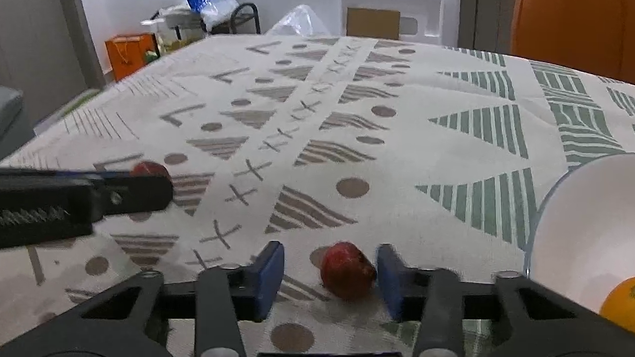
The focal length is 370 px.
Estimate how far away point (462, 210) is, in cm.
19.8
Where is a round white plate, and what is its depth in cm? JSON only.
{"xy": [597, 233], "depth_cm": 15.2}
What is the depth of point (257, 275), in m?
0.097
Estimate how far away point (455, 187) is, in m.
0.212
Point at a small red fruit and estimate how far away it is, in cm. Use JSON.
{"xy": [348, 274], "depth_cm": 15.1}
